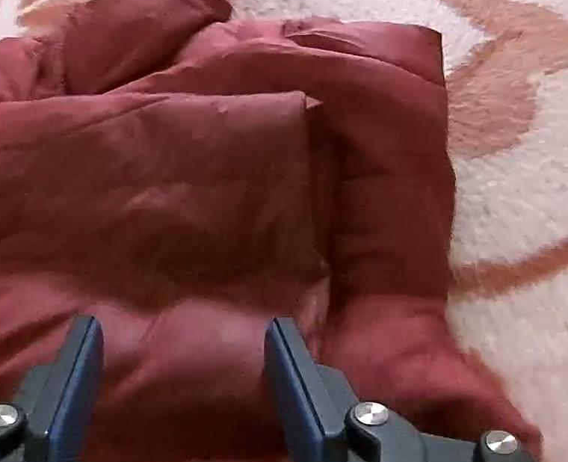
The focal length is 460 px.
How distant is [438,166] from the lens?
17.1cm

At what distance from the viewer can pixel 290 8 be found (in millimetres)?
311

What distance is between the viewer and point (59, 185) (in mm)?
153

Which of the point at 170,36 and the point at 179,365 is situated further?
the point at 170,36

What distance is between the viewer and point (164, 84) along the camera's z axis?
0.591ft

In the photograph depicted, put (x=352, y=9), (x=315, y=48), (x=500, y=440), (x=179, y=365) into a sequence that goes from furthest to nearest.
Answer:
(x=352, y=9) → (x=315, y=48) → (x=179, y=365) → (x=500, y=440)

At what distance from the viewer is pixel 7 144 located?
0.157 metres

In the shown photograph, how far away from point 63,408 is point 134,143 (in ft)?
0.338

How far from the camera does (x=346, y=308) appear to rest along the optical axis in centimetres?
15.5

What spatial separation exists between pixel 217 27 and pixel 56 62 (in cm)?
11.5

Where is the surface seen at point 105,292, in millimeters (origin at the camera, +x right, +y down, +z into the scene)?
(-59, 21, 145)

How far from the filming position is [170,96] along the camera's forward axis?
0.529 feet

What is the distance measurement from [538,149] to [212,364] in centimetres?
19.3

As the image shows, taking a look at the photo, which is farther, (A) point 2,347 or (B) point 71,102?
(B) point 71,102

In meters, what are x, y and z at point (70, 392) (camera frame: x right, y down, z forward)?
(-0.041, 0.033, 0.080)

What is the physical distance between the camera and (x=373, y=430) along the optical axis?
78 millimetres

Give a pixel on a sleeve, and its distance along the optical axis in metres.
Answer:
(146, 16), 0.263 metres

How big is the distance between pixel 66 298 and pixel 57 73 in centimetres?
19.9
